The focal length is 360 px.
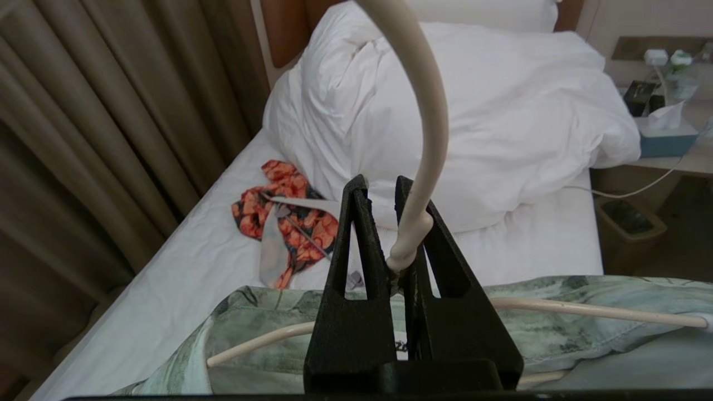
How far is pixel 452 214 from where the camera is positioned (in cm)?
92.5

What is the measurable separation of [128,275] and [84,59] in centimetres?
99.5

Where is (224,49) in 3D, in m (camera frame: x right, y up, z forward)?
(-0.728, 0.824, 1.947)

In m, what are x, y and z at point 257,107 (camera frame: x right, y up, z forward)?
(-0.601, 0.562, 2.154)

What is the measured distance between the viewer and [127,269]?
5.734ft

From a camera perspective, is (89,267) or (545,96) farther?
(89,267)

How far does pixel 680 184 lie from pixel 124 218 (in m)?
2.254

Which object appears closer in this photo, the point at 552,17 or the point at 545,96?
the point at 545,96

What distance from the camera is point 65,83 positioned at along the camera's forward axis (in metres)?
1.318

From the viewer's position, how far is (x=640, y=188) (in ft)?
4.000

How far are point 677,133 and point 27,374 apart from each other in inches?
101.19

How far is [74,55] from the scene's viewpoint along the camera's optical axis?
52.47 inches

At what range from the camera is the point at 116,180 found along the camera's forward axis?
1.547 m

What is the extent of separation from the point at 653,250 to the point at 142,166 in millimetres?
2159

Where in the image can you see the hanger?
(429, 145)

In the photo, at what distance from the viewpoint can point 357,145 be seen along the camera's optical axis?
971 mm

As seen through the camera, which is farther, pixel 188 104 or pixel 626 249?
pixel 188 104

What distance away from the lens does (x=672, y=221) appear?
135.0cm
